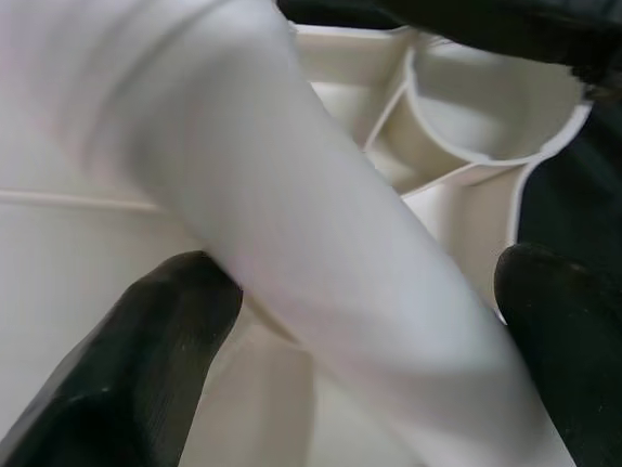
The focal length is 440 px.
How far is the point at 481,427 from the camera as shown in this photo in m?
0.07

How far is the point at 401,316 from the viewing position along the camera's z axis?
0.07 meters

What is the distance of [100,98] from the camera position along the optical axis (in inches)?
2.92

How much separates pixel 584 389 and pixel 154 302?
0.222 feet

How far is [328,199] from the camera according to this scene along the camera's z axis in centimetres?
7.4

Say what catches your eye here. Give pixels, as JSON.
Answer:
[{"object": "corner socket", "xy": [496, 109]}]

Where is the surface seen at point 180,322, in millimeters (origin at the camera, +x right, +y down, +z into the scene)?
(-20, 14, 69)

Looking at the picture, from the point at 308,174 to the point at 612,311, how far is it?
0.167 feet

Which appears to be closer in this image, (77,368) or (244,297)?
(77,368)

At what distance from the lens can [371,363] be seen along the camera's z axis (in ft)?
0.25

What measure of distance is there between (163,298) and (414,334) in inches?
1.63

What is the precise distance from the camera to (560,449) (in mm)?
76

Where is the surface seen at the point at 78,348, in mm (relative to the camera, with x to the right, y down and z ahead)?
(-33, 16, 63)

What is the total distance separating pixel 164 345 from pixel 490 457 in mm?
56

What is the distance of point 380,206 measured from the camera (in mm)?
78

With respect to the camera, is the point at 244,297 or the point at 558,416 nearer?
the point at 558,416

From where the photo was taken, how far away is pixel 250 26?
7.5 cm
